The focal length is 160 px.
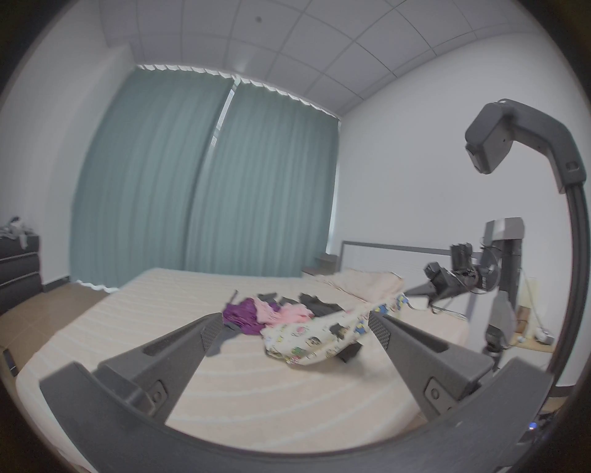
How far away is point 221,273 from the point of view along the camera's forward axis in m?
1.628

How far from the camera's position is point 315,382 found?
35.5 cm

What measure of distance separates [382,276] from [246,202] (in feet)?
5.096

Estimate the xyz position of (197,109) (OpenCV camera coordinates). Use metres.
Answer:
(-1.139, -1.476, 1.364)

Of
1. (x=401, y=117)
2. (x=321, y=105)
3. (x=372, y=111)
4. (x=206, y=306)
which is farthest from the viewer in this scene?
(x=321, y=105)

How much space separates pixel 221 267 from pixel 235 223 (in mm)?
510

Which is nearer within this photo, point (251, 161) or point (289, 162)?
point (251, 161)

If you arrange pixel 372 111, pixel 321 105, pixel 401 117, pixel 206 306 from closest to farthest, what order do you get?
pixel 206 306, pixel 401 117, pixel 372 111, pixel 321 105

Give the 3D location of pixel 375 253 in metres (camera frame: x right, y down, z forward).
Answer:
(0.800, 0.172, 1.485)

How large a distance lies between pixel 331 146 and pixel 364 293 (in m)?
2.086

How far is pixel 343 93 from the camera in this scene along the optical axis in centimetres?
172.8

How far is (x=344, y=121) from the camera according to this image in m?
2.155

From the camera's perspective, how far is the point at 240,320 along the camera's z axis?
1.938 feet

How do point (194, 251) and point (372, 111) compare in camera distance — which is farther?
point (372, 111)

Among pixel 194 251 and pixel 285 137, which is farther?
pixel 285 137

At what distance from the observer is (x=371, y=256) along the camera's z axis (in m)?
1.517

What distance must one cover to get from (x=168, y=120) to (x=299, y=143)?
1.659m

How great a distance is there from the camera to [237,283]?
46.52 inches

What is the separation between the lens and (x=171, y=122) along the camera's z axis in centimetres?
126.0

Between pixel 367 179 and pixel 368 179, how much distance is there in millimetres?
18

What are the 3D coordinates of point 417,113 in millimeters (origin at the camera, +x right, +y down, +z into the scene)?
(1232, -1232, 1092)

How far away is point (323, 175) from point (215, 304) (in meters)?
2.026

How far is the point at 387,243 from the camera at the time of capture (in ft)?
4.545
